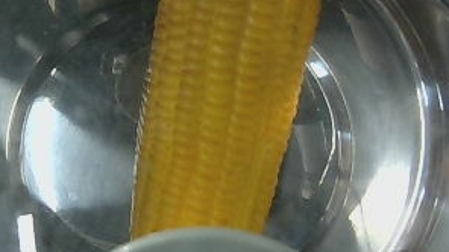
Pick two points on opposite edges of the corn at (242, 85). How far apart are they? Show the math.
True size ~ 4.7 cm
Opposite edges: (149, 68), (297, 95)
Size in the image = sqrt((297 - 149)**2 + (95 - 68)**2) = 150 px
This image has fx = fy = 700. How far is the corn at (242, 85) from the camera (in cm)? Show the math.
Depth = focal length * true size / size in the image = 700 * 4.7 / 150 = 21.9 cm
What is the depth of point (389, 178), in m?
0.28
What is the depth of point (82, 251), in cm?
29.7
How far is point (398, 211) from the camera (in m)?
0.28
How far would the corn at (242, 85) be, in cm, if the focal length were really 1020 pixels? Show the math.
Depth = focal length * true size / size in the image = 1020 * 4.7 / 150 = 32.0 cm
